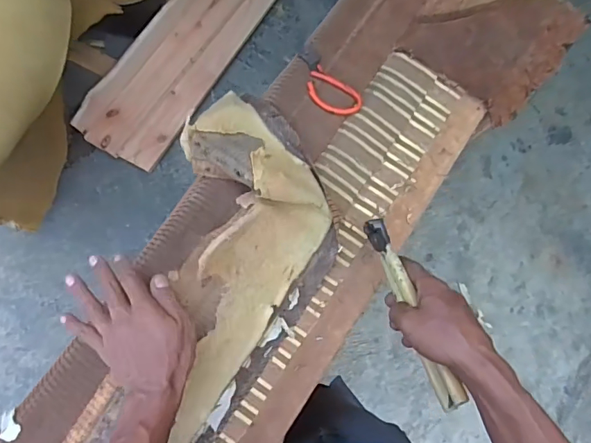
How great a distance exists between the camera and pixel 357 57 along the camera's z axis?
0.639 m

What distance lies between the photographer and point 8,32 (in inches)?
31.47

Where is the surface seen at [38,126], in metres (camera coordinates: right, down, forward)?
(-0.649, -0.240, 1.146)

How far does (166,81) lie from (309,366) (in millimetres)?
1109

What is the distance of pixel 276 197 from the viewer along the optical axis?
1.760 ft

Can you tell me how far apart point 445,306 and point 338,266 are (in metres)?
0.172

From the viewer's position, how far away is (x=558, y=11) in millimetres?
660

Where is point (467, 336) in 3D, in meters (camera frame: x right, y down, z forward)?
(0.154, 0.103, 0.410)

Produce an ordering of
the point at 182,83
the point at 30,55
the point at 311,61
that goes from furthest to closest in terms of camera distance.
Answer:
the point at 182,83 > the point at 30,55 > the point at 311,61

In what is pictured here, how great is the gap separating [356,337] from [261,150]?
0.911 meters

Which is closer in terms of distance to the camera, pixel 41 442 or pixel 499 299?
pixel 41 442

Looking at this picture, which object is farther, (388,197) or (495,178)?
(495,178)

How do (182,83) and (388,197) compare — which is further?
(182,83)

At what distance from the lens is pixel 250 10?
4.781ft

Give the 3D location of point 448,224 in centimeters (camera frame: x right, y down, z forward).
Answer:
(47.5, 0.8, 142.4)

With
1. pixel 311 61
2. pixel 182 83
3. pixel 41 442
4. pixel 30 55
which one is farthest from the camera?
pixel 182 83

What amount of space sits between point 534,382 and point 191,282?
122.4 cm

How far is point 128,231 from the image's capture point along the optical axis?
4.397ft

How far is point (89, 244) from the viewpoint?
1.330 metres

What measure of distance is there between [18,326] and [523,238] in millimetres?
1495

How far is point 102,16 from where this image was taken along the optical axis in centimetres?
132.5

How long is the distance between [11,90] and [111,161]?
1.877 ft

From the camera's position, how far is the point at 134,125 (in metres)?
1.361
